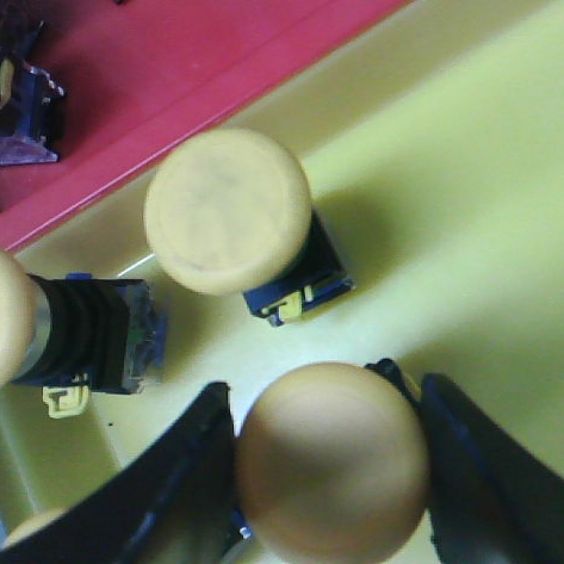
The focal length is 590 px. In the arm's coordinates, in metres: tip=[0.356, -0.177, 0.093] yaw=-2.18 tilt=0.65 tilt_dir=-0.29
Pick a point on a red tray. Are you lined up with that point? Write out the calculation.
Red tray: pixel (154, 68)
Going straight down, the gripper lands at: (339, 425)
Error right in the image ≈ -0.085 m
Error up in the image ≈ 0.134 m
Image right, in the arm's axes = (cos(yaw), sin(yaw)) = (cos(-2.18), sin(-2.18)) = (-0.572, -0.820)
Image up, in the arm's axes = (-sin(yaw), cos(yaw)) = (0.820, -0.572)
Move = error right × image right + error up × image up = -0.085 × (-0.572, -0.820) + 0.134 × (0.820, -0.572) = (0.159, -0.007) m
Target = tip + move = (0.356, -0.177) + (0.159, -0.007) = (0.515, -0.184) m
Length of the move = √(0.159² + (-0.007)²) = 0.159 m
Lined up (within 0.02 m)? 0.159 ≥ 0.02, so no
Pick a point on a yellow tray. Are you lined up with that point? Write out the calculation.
Yellow tray: pixel (501, 147)
Going straight down, the gripper lands at: (339, 425)
Error right in the image ≈ 0.041 m
Error up in the image ≈ 0.087 m
Image right, in the arm's axes = (cos(yaw), sin(yaw)) = (cos(-2.18), sin(-2.18)) = (-0.572, -0.820)
Image up, in the arm's axes = (-sin(yaw), cos(yaw)) = (0.820, -0.572)
Move = error right × image right + error up × image up = 0.041 × (-0.572, -0.820) + 0.087 × (0.820, -0.572) = (0.048, -0.083) m
Target = tip + move = (0.356, -0.177) + (0.048, -0.083) = (0.404, -0.260) m
Length of the move = √(0.048² + (-0.083)²) = 0.096 m
Lined up (within 0.02 m)? 0.096 ≥ 0.02, so no
